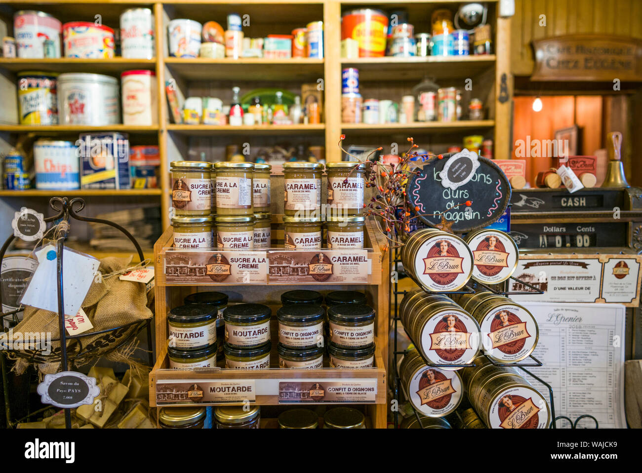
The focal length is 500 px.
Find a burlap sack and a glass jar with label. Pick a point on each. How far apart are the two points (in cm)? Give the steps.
Burlap sack: at (100, 313), depth ≈ 90.5 cm
Glass jar with label: at (191, 188), depth ≈ 84.9 cm
Offset across the image ≈ 28.2 cm
Depth offset = 90.5 − 84.9 = 5.6 cm
Total distance = √(offset across the image² + depth offset²) = √(28.2² + 5.6²) = 28.8 cm
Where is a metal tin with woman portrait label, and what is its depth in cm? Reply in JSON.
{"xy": [492, 255], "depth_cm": 87.4}
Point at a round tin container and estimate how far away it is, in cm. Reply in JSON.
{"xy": [437, 260], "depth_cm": 83.0}
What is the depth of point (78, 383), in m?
0.824
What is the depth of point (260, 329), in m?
0.845
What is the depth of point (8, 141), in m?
1.599
